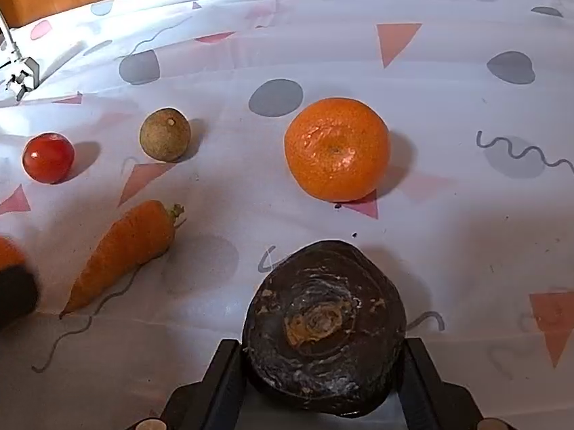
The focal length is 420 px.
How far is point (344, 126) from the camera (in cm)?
14.7
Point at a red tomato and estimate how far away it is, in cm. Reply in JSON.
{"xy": [48, 155], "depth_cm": 18.2}
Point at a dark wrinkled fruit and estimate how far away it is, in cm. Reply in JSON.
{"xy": [322, 332], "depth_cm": 10.6}
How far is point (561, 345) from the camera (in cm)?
11.6
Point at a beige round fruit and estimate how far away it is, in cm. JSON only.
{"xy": [165, 131], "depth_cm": 18.2}
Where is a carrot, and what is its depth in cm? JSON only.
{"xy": [142, 234], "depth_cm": 14.6}
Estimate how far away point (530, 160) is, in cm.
17.3
